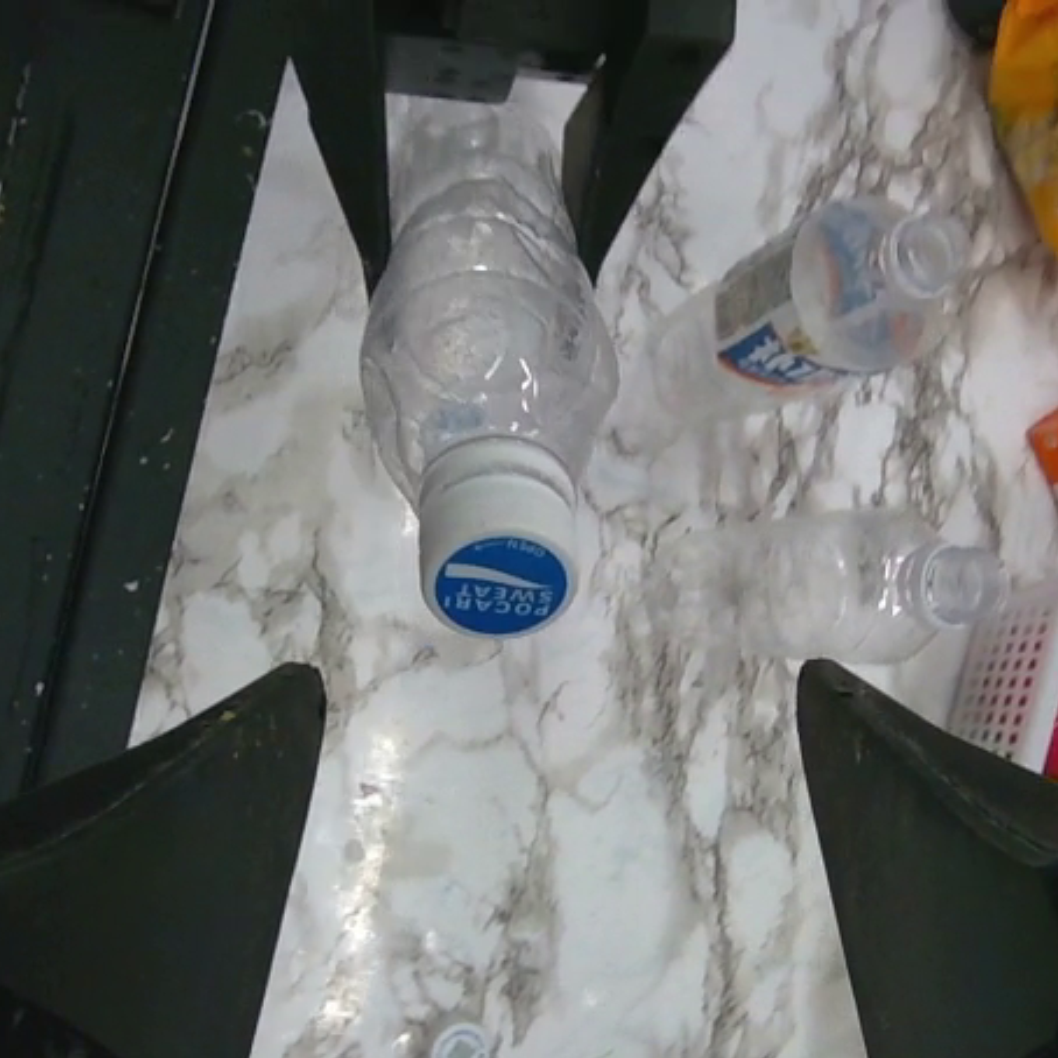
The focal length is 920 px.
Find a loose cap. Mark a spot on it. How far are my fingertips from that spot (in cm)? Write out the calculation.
Where the fingertips would meet: pixel (555, 685), depth ≈ 14.9 cm
Loose cap: pixel (457, 1049), depth ≈ 44.9 cm
Ahead = object depth - fingertip depth = 44.9 - 14.9 = 30.0 cm
Right of the fingertips ≈ -6.1 cm
Down from the fingertips ≈ 22.1 cm
Distance = √(ahead² + right² + down²) = √(30.0² + (-6.1)² + 22.1²) = 37.8 cm
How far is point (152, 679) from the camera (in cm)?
40.9
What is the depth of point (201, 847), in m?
0.105
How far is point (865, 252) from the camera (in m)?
0.346
